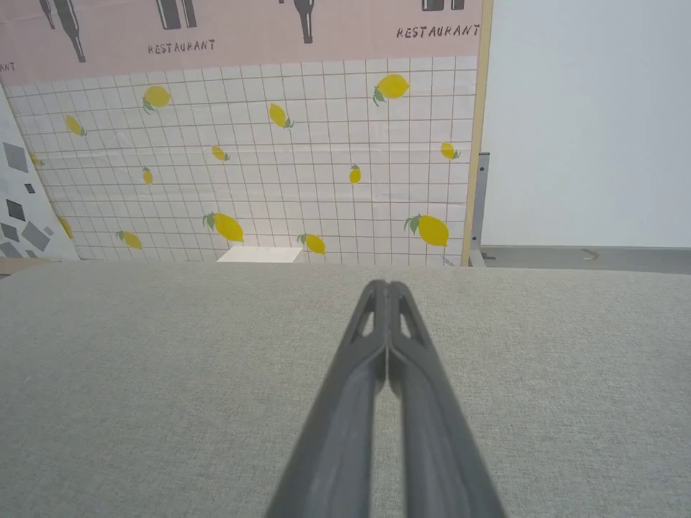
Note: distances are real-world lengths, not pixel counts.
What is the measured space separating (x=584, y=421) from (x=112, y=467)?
1.033ft

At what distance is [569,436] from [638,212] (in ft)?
3.444

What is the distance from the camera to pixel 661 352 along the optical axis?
27.7cm

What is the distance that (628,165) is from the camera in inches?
35.59

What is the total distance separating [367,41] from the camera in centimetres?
77.5

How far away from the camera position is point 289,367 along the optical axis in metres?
0.301

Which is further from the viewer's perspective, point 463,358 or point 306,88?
point 306,88

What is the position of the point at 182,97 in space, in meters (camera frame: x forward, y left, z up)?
(0.917, 0.408, 0.407)

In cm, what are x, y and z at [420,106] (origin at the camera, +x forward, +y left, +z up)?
(80.9, -17.5, 35.2)

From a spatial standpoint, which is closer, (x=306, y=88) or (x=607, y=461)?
(x=607, y=461)

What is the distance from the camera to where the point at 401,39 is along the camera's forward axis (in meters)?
0.757

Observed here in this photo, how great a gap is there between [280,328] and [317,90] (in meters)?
0.678

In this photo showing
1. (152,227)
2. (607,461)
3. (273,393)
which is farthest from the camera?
(152,227)

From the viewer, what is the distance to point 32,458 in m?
0.251

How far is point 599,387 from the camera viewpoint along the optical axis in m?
0.249

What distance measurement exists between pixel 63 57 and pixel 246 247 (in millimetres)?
665

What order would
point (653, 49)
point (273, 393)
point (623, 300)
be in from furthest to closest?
point (653, 49)
point (623, 300)
point (273, 393)

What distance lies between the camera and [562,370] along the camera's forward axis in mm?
268

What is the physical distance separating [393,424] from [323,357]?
3.58 inches

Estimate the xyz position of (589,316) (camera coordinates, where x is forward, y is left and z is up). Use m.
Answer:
(0.329, -0.239, -0.056)

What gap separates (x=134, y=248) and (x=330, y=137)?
0.754m

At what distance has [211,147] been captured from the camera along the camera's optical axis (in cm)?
96.4
